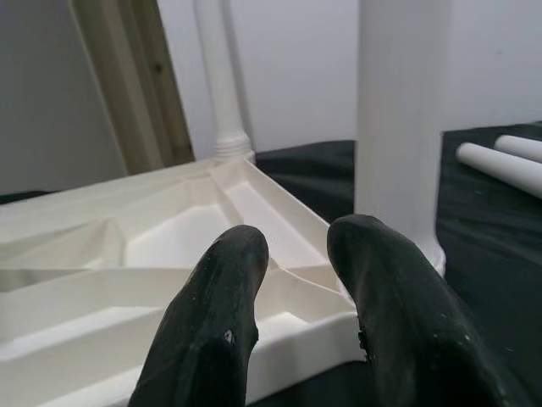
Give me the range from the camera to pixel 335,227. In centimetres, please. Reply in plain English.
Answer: Close to 9.8 centimetres.
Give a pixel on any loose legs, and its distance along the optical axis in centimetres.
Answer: 507,161, 35.5 centimetres
